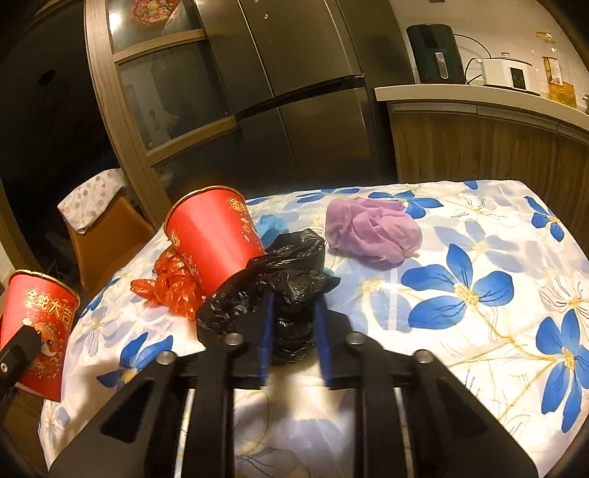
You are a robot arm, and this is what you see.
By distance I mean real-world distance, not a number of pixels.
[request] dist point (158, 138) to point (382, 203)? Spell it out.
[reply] one hundred eight centimetres
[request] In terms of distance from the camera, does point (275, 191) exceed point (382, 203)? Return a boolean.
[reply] true
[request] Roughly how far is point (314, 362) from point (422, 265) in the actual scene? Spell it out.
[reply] twelve centimetres
